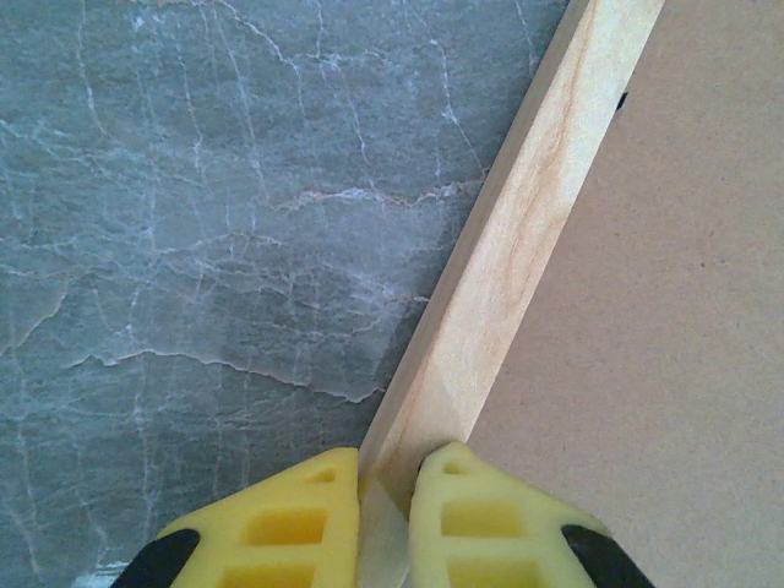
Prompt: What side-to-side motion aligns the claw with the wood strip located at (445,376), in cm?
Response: Right 1.0 centimetres.

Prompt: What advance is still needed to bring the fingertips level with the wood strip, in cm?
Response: 0.7 centimetres.

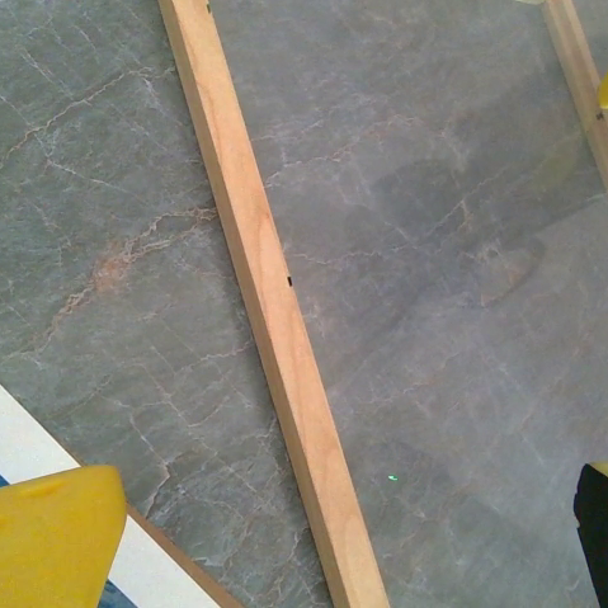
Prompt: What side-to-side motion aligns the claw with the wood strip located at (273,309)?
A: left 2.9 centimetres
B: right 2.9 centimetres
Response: A: left 2.9 centimetres

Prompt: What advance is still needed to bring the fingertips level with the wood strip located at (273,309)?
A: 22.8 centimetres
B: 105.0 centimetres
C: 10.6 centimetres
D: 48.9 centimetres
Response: C: 10.6 centimetres

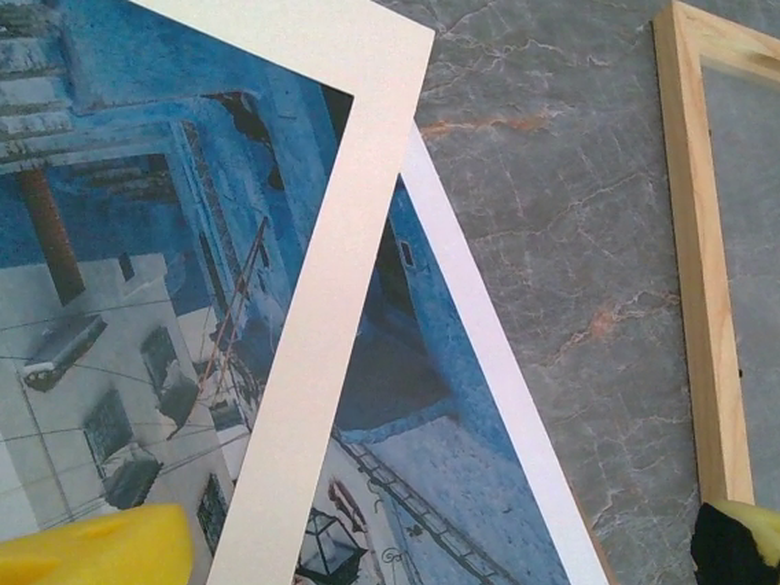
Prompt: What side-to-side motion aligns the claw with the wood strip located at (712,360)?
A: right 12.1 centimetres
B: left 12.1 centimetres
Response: A: right 12.1 centimetres

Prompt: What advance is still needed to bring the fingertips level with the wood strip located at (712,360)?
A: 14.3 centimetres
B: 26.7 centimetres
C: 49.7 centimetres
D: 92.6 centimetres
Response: A: 14.3 centimetres

